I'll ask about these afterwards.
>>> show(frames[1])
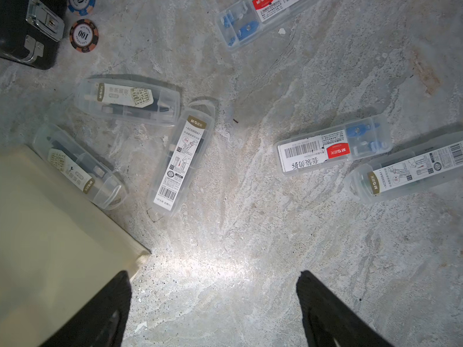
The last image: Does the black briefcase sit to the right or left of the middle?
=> left
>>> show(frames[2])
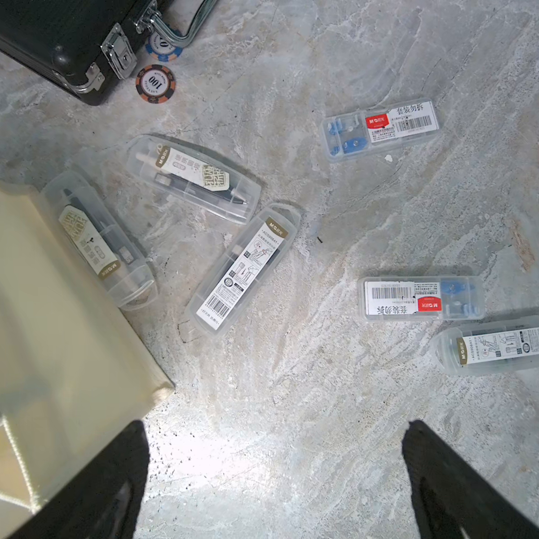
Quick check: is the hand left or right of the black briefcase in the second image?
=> right
